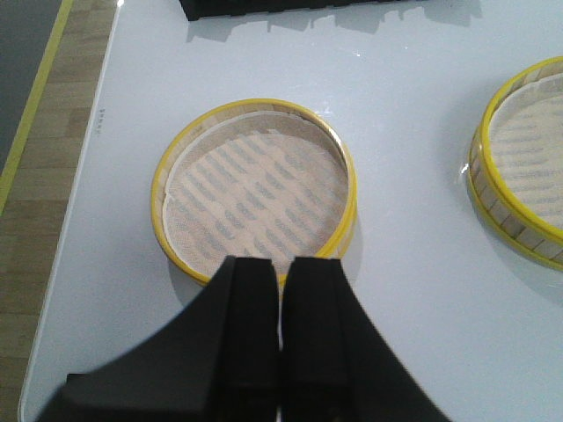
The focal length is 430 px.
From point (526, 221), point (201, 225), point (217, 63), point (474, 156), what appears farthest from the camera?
point (217, 63)

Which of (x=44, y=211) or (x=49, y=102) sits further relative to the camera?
(x=49, y=102)

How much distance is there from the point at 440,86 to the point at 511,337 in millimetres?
296

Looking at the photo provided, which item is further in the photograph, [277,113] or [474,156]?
[277,113]

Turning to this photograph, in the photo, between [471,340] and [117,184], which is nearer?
[471,340]

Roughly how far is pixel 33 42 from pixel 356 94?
5.495ft

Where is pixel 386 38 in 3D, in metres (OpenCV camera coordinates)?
(0.140, -0.205, 0.580)

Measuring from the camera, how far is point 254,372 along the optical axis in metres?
0.073

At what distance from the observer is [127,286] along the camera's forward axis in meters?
0.490

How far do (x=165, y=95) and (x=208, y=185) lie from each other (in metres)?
0.173

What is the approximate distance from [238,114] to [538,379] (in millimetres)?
404

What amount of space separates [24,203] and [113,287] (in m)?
1.294

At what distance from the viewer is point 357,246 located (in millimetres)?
473

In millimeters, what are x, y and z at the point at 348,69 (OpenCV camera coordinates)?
(88, -161, 570)

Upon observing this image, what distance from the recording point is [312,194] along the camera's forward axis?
47.6cm

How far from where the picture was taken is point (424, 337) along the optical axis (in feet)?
1.379

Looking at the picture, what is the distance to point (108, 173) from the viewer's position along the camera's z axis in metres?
0.559

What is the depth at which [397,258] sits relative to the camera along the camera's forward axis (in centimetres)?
45.8

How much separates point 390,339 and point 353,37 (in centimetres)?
39.2

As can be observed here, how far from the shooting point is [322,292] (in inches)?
3.84

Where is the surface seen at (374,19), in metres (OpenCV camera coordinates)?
(0.127, -0.236, 0.597)

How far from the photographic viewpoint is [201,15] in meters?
0.643

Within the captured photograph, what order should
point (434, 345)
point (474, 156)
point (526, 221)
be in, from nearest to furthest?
1. point (526, 221)
2. point (434, 345)
3. point (474, 156)
